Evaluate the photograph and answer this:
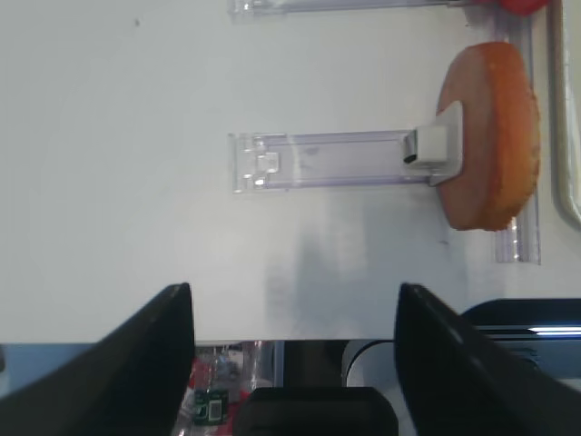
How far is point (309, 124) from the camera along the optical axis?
11.23 inches

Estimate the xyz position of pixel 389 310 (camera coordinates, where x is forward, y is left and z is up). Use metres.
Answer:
(0.276, -0.061, -0.070)

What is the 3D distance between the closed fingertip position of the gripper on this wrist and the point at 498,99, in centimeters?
12.5

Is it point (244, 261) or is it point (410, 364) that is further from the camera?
point (244, 261)

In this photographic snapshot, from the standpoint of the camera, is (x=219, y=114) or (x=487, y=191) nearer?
(x=487, y=191)

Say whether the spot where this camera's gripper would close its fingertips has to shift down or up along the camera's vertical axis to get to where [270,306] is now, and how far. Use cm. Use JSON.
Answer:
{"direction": "down", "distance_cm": 4.1}

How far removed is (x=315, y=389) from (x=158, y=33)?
250 millimetres

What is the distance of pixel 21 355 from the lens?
30.6 cm

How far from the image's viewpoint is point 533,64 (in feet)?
0.917

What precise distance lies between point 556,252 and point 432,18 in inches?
6.49

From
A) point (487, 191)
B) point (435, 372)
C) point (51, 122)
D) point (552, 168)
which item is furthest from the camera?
point (51, 122)

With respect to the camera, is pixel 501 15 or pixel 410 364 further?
pixel 501 15

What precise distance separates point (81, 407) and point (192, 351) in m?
0.054

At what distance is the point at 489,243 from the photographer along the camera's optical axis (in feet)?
0.906

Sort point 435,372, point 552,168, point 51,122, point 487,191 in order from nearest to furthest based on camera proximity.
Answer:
point 435,372 < point 487,191 < point 552,168 < point 51,122

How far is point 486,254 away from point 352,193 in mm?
90

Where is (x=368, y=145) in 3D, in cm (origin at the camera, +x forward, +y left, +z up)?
(28.2, -4.9, 3.3)

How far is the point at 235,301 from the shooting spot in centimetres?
28.2

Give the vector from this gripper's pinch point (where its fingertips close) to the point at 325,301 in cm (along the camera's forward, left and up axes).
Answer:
(15.7, -2.0, -3.7)

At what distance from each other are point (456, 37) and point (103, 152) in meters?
0.238

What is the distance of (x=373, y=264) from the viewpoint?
278 mm

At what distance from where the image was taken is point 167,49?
293 millimetres

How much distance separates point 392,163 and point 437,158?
4.5 centimetres

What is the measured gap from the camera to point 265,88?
288 millimetres

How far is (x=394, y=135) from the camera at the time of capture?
281 millimetres

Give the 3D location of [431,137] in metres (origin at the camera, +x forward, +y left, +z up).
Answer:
(0.238, -0.075, 0.032)

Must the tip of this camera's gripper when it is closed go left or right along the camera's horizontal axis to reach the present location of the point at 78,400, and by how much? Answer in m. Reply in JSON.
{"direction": "left", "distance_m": 0.033}
